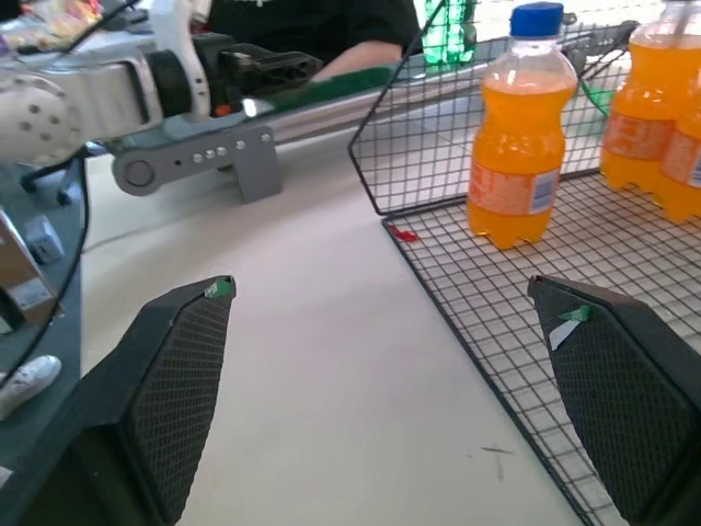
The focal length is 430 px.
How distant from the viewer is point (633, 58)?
33.3cm

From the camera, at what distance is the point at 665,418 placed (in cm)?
6.0

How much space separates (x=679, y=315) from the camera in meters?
0.25

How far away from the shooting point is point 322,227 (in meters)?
0.37

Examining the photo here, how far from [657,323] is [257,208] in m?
0.37

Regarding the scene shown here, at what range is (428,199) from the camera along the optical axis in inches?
15.11

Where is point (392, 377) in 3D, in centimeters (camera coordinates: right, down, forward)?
(2.6, 6.4, 24.2)

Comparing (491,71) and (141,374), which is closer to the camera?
(141,374)

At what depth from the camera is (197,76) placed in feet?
1.09

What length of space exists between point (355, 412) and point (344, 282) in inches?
4.14

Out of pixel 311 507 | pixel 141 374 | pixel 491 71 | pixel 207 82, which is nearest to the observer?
pixel 141 374

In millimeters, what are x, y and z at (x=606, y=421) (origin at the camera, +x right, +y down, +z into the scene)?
(45, 27, 74)

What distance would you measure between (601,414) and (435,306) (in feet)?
0.69

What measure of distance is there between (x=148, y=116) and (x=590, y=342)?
0.34 meters

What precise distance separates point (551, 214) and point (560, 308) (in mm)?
295

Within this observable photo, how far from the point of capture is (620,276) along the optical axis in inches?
11.21

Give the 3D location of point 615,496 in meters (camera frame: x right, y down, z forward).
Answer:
(0.045, 0.039, 0.072)

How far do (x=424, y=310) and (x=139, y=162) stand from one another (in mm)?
253

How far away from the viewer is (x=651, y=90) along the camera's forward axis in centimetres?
32.2

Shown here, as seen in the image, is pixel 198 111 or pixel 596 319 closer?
pixel 596 319

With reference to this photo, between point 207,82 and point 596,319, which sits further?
point 207,82

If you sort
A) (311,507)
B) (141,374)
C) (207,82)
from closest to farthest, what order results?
1. (141,374)
2. (311,507)
3. (207,82)

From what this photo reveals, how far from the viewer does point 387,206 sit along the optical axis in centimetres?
38.4
